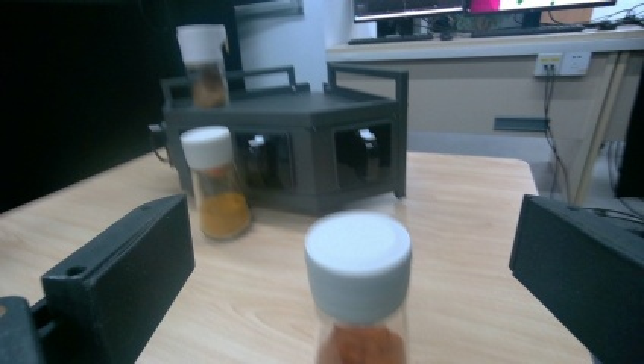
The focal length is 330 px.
**Question:** For point column 252, row 231 and point column 193, row 102, which is farther from the camera?
**Answer:** point column 193, row 102

**Question:** Camera distance of point column 91, row 216? Report lengths in millimetres.
**Answer:** 558

**Question:** What is the distance between the camera and point column 189, row 31? Report lengths in millimetres.
**Answer:** 504

